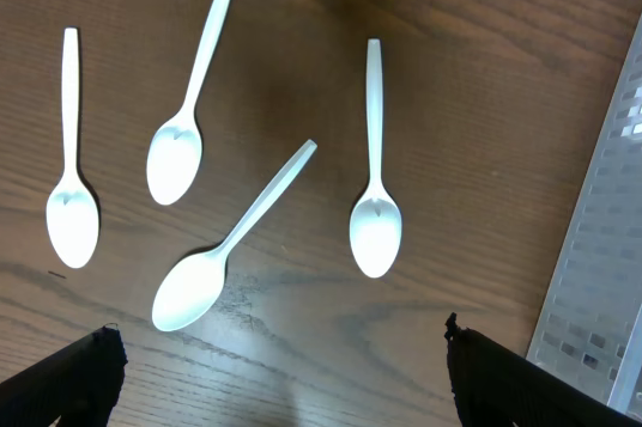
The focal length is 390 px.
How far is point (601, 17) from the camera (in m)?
0.28
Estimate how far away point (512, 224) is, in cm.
28.4
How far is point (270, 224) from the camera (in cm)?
28.2
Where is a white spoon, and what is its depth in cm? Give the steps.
Location: (72, 209)
Endpoints: (73, 28), (73, 267)
Size in the image = 267 - 28 = 239 px
Actual size ≈ 17.1 cm
Depth = focal length * actual size / size in the image = 390 * 17.1 / 239 = 27.9 cm
